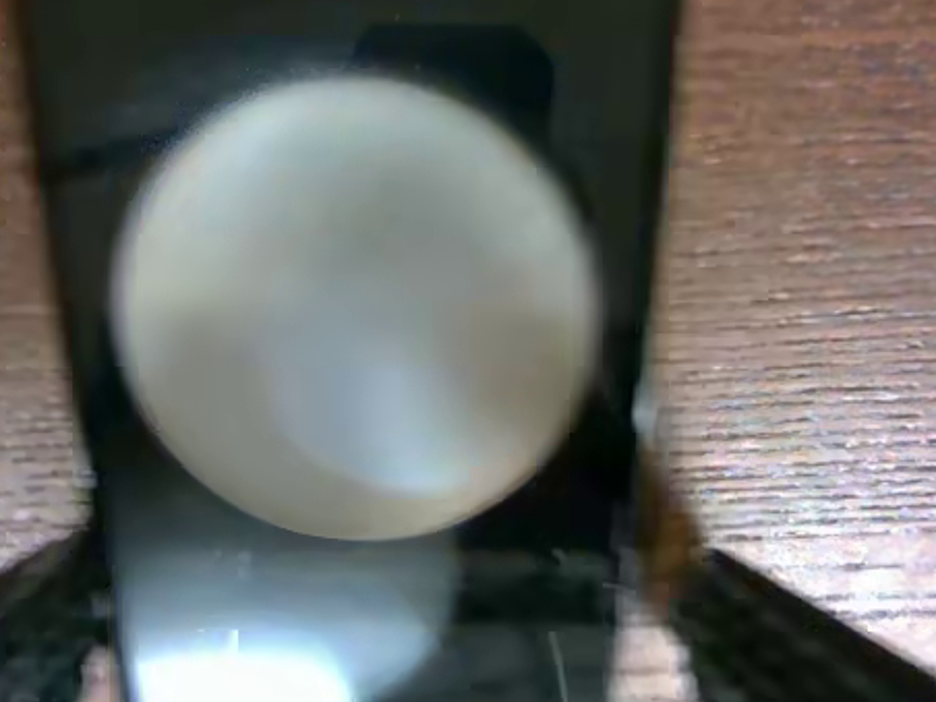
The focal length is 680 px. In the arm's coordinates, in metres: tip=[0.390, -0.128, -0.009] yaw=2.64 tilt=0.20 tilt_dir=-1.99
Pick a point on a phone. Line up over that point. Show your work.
Phone: pixel (448, 620)
Going straight down, the gripper lands at: (397, 573)
Error right in the picture ~ 0.008 m
Error up in the picture ~ -0.008 m
Picture right, in the arm's axes = (cos(yaw), sin(yaw)) = (cos(2.64), sin(2.64)) = (-0.877, 0.481)
Picture up, in the arm's axes = (-sin(yaw), cos(yaw)) = (-0.481, -0.877)
Move = error right * picture right + error up * picture up = 0.008 * (-0.877, 0.481) + (-0.008) * (-0.481, -0.877) = (-0.003, 0.011) m
Goal = tip + move = (0.390, -0.128) + (-0.003, 0.011) = (0.387, -0.117) m
Distance to move = sqrt((-0.003)**2 + 0.011**2) = 0.011 m
Lined up to begin with (within 0.02 m)? 0.011 < 0.02, so yes
